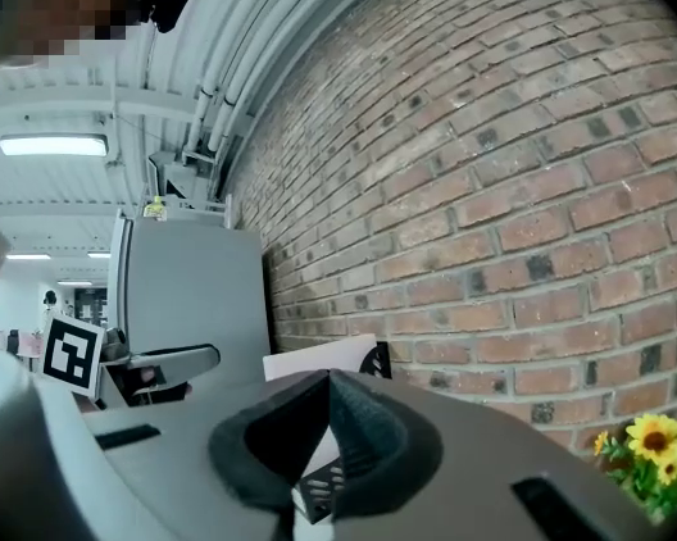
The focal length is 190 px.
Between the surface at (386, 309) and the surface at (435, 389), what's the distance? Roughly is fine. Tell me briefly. 8 in
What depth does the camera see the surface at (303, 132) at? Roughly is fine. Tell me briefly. That's 27 in.
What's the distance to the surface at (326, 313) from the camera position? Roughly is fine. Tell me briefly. I'd estimate 22 in.
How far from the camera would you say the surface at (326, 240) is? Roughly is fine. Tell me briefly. About 22 in.
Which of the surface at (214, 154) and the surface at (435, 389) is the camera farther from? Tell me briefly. The surface at (214, 154) is the farther one.
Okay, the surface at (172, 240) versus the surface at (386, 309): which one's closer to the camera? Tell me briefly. The nearer one is the surface at (386, 309).
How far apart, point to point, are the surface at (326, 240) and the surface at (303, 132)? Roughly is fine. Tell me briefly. It's about 20 in.
